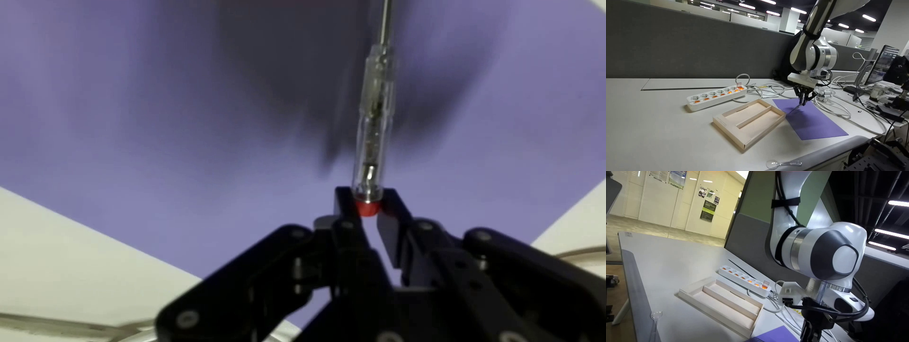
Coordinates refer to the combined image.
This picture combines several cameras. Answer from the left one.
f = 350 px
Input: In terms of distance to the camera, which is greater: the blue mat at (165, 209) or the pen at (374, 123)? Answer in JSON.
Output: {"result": "blue mat"}
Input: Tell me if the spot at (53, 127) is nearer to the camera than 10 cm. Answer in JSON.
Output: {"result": false}
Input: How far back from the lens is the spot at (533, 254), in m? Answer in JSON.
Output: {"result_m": 0.11}
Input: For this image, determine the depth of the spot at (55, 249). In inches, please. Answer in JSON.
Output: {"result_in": 9}
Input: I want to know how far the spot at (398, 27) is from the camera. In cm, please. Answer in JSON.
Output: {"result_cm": 17}
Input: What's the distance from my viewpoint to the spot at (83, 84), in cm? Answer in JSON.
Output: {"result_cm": 19}
